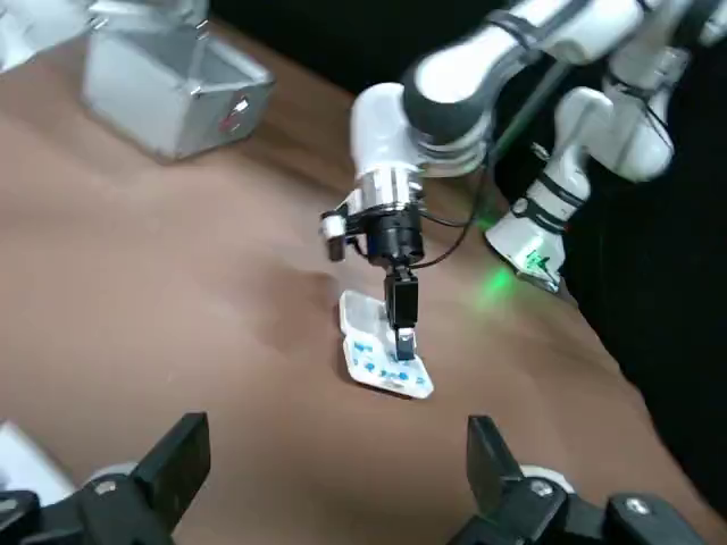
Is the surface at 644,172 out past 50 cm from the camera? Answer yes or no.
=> Yes.
